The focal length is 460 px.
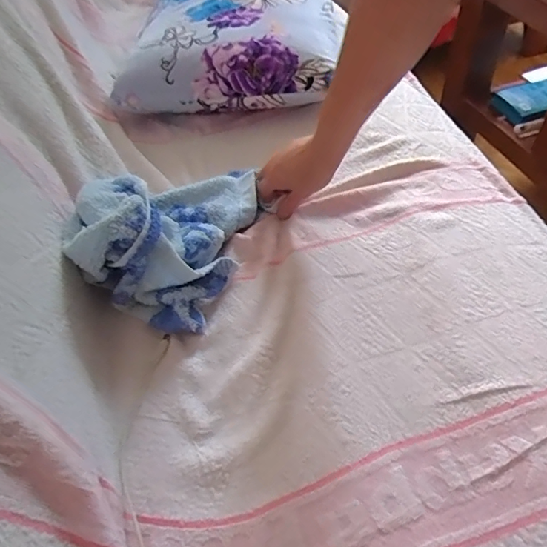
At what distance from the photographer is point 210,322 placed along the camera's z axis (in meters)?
0.48

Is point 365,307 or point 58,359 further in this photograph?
point 365,307

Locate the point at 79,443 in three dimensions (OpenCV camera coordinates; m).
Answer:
(-0.140, 0.123, 0.330)

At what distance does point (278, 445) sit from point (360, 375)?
10.0 cm

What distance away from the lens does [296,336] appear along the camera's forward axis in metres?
0.46

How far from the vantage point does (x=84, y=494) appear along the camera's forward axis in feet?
0.92

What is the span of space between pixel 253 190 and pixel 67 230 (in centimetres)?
21.6

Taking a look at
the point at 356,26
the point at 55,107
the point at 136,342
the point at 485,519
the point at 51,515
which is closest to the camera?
the point at 51,515

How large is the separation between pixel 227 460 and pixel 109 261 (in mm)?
206

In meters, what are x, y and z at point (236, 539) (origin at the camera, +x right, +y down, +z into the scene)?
(-0.028, 0.202, 0.348)

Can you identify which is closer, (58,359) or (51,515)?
(51,515)

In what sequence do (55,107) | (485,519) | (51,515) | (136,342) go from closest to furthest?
(51,515) → (485,519) → (136,342) → (55,107)

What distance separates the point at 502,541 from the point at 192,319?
31.1 centimetres

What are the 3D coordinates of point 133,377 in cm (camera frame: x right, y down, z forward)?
(-13.1, 9.8, 43.0)

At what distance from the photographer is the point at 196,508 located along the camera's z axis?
0.36 meters

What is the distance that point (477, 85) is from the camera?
42.15 inches

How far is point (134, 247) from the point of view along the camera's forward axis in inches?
16.39

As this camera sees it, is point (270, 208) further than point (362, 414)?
Yes

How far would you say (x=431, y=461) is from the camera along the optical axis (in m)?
0.37

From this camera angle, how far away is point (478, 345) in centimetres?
42.8

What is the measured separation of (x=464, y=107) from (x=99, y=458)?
3.518ft

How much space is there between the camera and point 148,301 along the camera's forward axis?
1.540 feet

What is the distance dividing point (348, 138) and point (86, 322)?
0.32 metres
